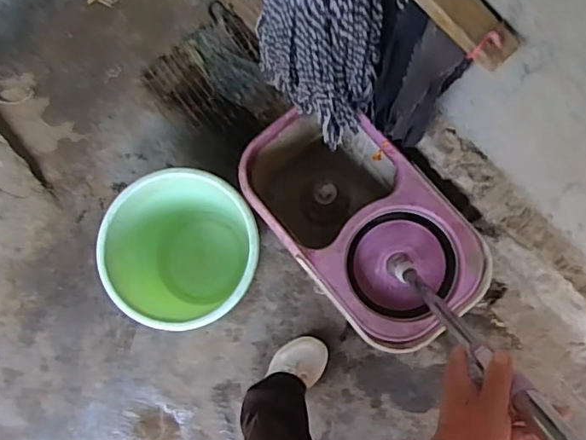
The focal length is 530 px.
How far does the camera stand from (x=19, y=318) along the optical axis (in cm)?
120.5

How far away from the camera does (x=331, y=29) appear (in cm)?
60.4

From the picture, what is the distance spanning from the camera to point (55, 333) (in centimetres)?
117.7

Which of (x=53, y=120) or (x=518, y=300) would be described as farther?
(x=53, y=120)

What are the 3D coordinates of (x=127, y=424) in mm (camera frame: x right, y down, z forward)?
(-368, 454, 1161)

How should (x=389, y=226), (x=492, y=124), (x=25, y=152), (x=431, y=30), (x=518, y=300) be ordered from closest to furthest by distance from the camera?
(x=431, y=30) → (x=492, y=124) → (x=389, y=226) → (x=518, y=300) → (x=25, y=152)

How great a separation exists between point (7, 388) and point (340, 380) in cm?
75.6

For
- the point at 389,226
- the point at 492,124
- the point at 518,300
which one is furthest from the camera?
the point at 518,300

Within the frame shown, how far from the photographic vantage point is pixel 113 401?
1.152 meters

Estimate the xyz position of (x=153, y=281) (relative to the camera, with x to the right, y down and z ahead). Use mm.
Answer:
(-290, 128, 1090)

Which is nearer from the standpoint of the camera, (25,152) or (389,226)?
(389,226)

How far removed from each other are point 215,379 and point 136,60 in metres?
0.766

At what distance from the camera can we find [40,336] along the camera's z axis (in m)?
1.176

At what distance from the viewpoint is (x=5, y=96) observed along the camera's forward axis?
1.229 meters

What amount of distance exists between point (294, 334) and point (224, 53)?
2.176 feet

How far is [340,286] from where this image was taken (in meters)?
0.902

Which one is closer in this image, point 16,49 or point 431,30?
point 431,30

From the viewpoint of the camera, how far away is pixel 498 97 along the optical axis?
71.5cm

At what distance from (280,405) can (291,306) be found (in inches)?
9.87

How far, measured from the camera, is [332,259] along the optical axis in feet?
2.993

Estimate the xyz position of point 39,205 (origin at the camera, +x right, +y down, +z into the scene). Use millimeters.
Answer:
(-584, -32, 1206)

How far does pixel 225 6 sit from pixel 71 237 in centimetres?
63.8

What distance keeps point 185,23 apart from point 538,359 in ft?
3.528
